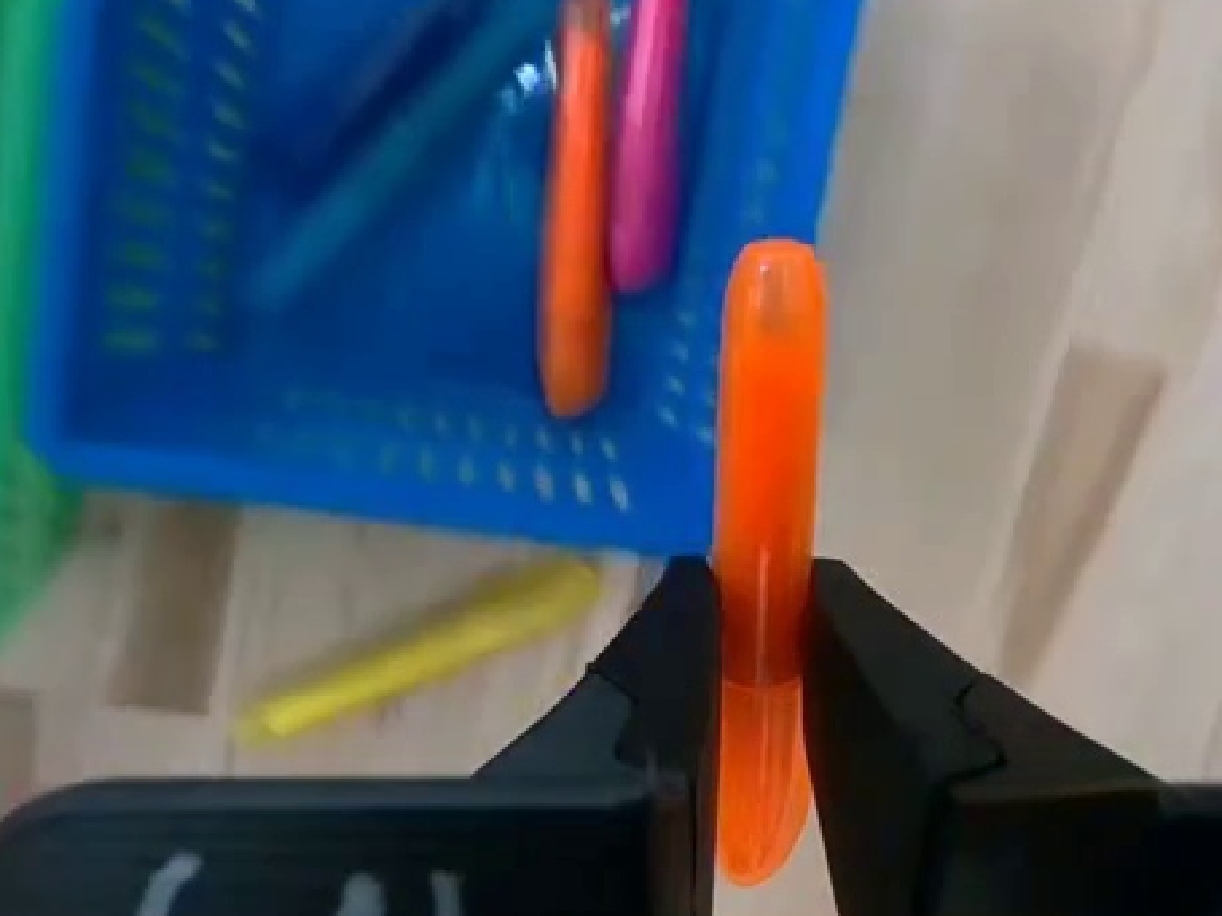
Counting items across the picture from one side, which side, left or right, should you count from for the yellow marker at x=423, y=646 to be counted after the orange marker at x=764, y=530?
right
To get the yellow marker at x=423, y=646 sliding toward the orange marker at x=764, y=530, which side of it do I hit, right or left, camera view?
left
